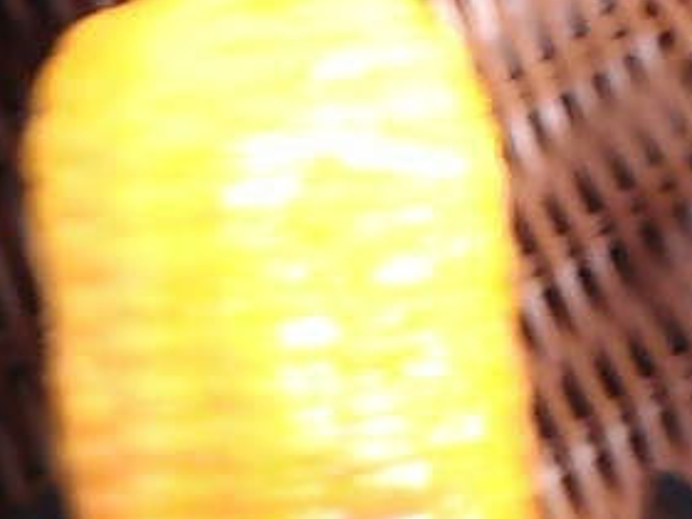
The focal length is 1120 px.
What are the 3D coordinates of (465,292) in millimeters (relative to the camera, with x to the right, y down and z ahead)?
(11, 3, 100)

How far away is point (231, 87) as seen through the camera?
0.097 m

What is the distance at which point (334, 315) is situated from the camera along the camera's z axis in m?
0.093

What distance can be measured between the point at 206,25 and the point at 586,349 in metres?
0.077

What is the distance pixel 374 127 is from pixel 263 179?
11mm

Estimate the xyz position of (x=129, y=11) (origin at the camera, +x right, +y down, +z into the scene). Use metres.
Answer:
(-0.020, -0.023, 0.102)

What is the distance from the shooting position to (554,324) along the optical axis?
152 millimetres

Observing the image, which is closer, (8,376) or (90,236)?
(90,236)

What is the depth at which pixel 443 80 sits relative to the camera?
0.338 ft

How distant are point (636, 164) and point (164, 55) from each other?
0.258 feet

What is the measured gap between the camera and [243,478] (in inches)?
3.53

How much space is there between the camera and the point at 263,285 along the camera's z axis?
0.094m

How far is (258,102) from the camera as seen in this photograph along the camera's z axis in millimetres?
96

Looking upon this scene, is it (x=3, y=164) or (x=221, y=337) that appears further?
(x=3, y=164)

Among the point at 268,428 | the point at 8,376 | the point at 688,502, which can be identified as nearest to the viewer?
the point at 268,428

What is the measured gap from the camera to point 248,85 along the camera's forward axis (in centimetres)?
9.7

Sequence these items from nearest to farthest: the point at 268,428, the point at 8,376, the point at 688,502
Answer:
the point at 268,428
the point at 688,502
the point at 8,376

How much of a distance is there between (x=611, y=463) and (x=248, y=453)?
0.077m

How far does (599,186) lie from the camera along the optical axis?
0.153 metres

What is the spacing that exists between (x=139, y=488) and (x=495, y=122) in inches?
3.17

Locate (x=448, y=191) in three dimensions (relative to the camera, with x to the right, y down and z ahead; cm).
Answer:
(0.9, -0.6, 10.0)
